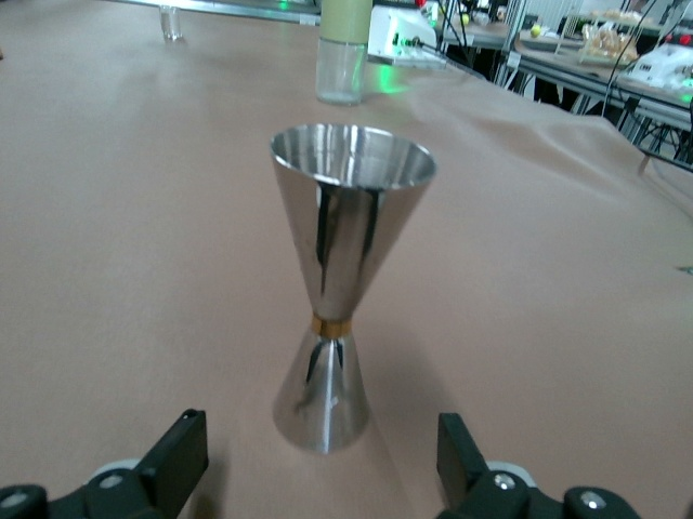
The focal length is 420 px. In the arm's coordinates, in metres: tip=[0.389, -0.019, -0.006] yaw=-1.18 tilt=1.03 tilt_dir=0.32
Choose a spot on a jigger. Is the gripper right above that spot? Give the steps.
Jigger: at (354, 191)
Going straight down, the gripper lands at: (323, 422)
Gap right in the image ≈ 0.002 m
Gap up in the image ≈ -0.005 m, ignoring height (the point only appears above the landing spot because of the viewpoint)
Image right, in the arm's axes = (cos(yaw), sin(yaw)) = (cos(-1.18), sin(-1.18)) = (0.381, -0.925)
Image up, in the arm's axes = (-sin(yaw), cos(yaw)) = (0.925, 0.381)
Move = gap right × image right + gap up × image up = 0.002 × (0.381, -0.925) + (-0.005) × (0.925, 0.381) = (-0.004, -0.004) m
Goal = tip + move = (0.389, -0.019) + (-0.004, -0.004) = (0.385, -0.023) m
Distance to move = √((-0.004)² + (-0.004)²) = 0.006 m
Lined up (within 0.02 m)? 0.006 < 0.02, so yes
